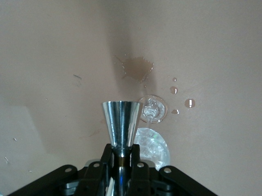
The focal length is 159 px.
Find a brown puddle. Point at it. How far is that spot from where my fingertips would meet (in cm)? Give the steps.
Where the fingertips would meet: at (122, 159), depth: about 16.4 cm
Brown puddle: at (136, 68), depth: about 31.5 cm
Ahead = object depth - fingertip depth = 31.5 - 16.4 = 15.1 cm
Right of the fingertips: about 1.9 cm
Down from the fingertips: about -12.5 cm
Total distance = sqrt(ahead^2 + right^2 + down^2) = sqrt(15.1^2 + 1.9^2 + (-12.5)^2) = 19.7 cm
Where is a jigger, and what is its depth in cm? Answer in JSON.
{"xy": [120, 122], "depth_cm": 13.6}
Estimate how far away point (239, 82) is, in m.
0.287
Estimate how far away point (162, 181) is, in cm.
10.6
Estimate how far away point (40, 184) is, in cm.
9.5
